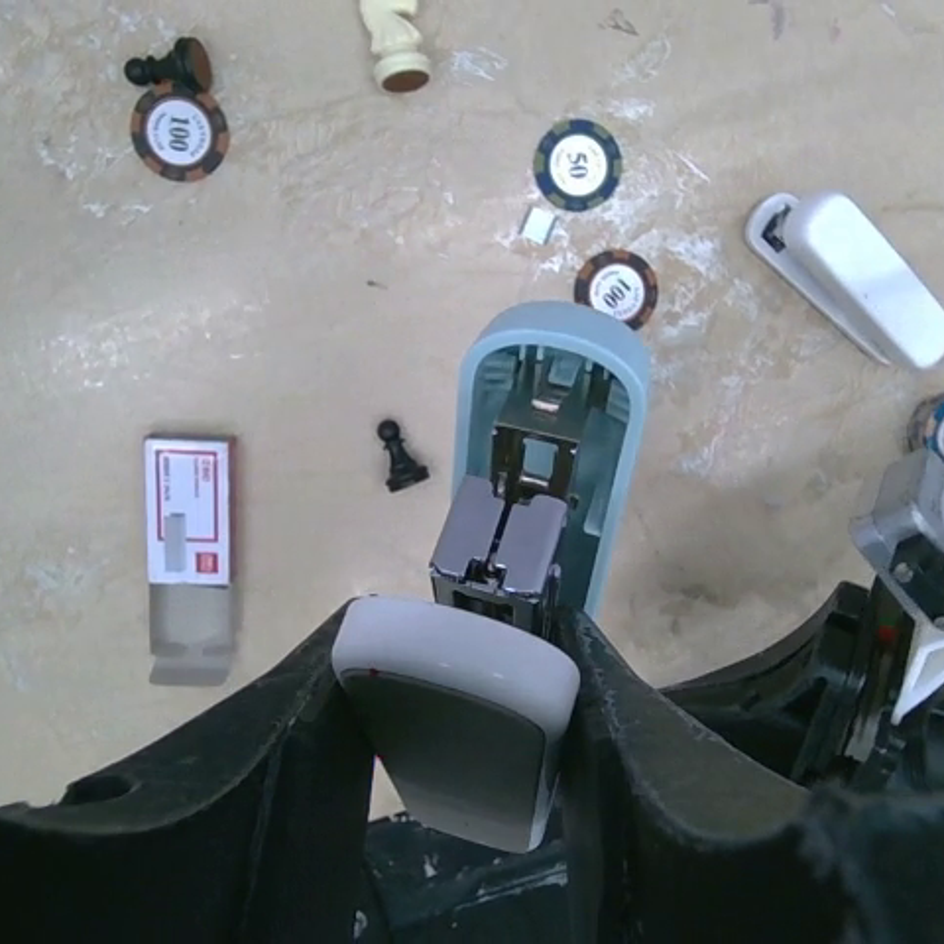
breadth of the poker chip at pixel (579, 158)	4 centimetres
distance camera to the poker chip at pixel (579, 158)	38 centimetres
